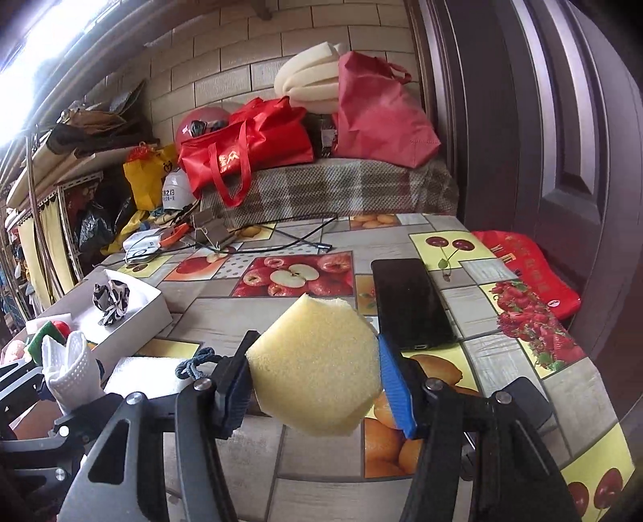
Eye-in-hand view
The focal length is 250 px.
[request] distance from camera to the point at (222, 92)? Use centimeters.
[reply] It's 78 cm away.
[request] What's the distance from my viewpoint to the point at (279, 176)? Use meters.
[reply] 0.62 m or so.
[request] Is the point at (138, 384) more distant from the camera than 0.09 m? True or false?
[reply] True
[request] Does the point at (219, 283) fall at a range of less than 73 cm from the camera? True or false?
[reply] True
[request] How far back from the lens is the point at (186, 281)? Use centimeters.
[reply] I'd estimate 36 cm.
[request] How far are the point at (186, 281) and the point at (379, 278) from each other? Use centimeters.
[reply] Somewhere around 29 cm.
